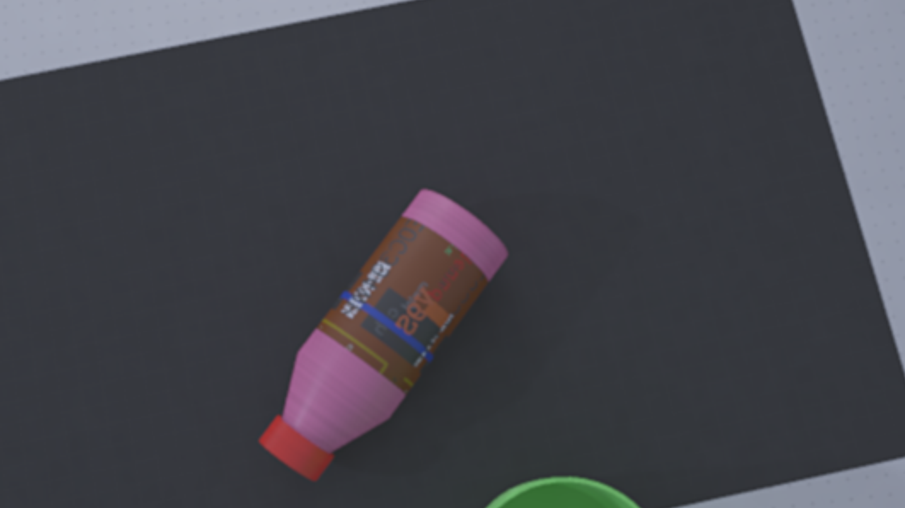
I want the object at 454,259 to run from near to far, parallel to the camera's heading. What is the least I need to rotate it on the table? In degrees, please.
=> 40°
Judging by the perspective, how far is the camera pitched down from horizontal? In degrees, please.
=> 76°
